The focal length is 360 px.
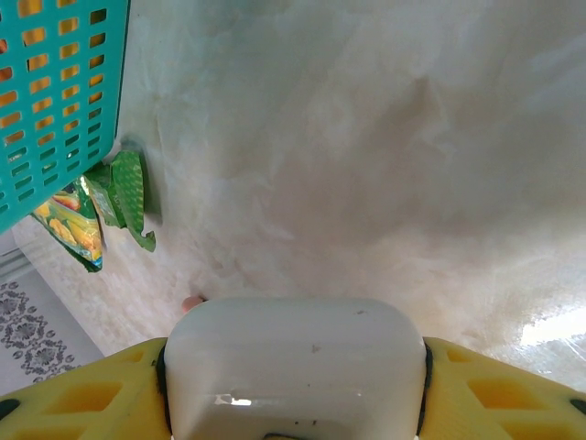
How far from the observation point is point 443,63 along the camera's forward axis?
0.299ft

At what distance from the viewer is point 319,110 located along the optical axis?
0.397 feet

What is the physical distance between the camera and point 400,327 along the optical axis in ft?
0.267

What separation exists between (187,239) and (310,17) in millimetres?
156

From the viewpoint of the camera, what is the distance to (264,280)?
19.2 cm

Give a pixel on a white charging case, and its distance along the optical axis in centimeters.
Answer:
(293, 357), 7.6 centimeters

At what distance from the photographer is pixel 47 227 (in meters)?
0.333

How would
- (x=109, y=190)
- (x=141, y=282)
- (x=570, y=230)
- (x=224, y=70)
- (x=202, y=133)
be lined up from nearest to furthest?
1. (x=570, y=230)
2. (x=224, y=70)
3. (x=202, y=133)
4. (x=109, y=190)
5. (x=141, y=282)

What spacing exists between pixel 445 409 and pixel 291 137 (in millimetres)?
98

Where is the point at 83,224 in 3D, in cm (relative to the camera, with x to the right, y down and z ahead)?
(-17.4, 0.0, 29.7)

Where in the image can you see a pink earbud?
[191,302]

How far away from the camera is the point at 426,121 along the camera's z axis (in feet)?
0.330

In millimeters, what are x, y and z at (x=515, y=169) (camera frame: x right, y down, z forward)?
(57, -14, 92)

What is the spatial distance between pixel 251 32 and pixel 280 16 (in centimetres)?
1.4

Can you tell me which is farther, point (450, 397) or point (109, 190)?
point (109, 190)

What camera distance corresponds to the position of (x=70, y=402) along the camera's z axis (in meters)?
0.067

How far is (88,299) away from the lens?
50.0cm

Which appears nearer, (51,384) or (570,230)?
(51,384)

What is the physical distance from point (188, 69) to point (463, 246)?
0.418ft
